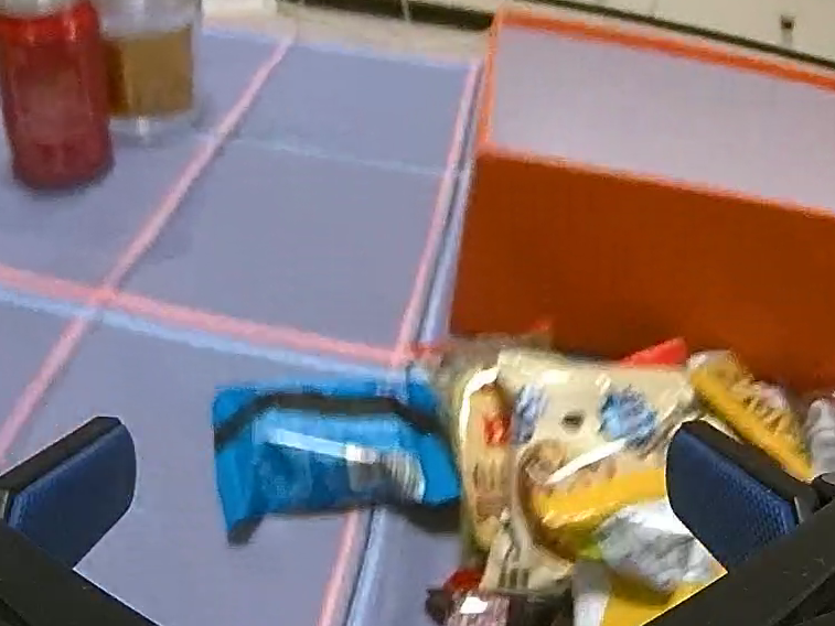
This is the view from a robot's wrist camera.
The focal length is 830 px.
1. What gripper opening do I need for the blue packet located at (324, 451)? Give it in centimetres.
about 5.1 centimetres
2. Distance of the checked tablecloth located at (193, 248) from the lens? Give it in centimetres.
about 41.7 centimetres
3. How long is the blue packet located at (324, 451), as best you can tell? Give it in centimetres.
about 8.9 centimetres
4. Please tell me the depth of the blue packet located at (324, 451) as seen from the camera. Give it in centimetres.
about 28.8 centimetres
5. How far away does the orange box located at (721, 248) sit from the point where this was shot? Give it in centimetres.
about 33.2 centimetres
